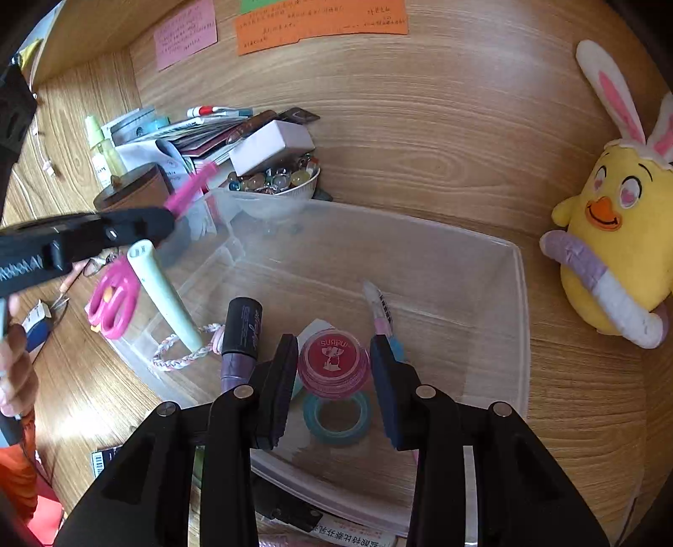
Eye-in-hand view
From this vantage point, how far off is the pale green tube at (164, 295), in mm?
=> 132 mm
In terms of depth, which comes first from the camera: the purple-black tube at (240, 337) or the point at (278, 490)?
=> the point at (278, 490)
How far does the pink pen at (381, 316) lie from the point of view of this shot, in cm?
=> 18.3 cm
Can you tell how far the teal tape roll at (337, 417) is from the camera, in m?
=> 0.143 m
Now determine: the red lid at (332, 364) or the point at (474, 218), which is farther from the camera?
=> the point at (474, 218)
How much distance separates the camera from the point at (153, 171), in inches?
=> 8.3 in
